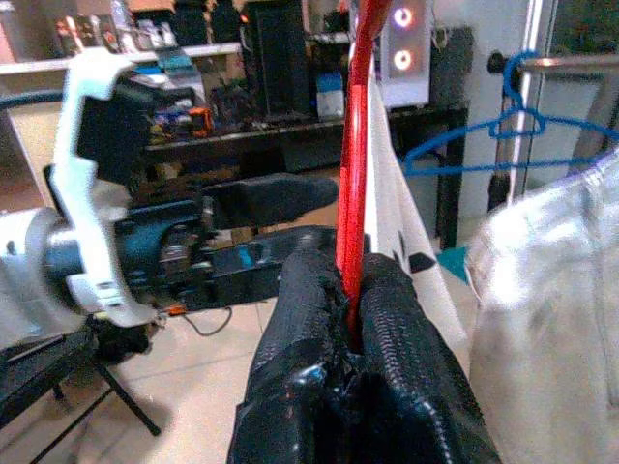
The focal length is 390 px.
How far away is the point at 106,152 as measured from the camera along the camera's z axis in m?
0.15

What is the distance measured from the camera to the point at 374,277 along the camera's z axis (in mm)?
81

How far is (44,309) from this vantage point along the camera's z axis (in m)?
0.17

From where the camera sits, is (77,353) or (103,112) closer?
(103,112)

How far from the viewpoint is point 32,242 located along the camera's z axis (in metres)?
0.16

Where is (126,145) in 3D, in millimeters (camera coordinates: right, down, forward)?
(-68, -31, 148)

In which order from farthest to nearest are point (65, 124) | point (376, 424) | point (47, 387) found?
point (47, 387), point (65, 124), point (376, 424)

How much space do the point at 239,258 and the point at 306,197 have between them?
0.06 metres

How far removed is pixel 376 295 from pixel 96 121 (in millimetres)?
122

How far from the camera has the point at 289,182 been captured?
199 millimetres

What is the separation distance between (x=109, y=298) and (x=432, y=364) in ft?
0.47

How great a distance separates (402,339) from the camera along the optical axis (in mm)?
64

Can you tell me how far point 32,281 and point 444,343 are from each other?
0.17 m

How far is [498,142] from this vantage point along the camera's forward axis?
608mm

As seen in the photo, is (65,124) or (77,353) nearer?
(65,124)

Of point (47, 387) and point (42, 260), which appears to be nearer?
point (42, 260)

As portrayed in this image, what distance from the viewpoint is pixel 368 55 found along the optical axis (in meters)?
0.08

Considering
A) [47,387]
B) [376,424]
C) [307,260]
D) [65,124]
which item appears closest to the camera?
[376,424]

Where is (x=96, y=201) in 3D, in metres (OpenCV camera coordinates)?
(-0.082, -0.010, 0.153)

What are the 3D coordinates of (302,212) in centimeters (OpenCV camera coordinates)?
(-0.3, -0.8, 20.9)

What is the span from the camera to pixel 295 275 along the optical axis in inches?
3.06

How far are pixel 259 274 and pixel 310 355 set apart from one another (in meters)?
0.10
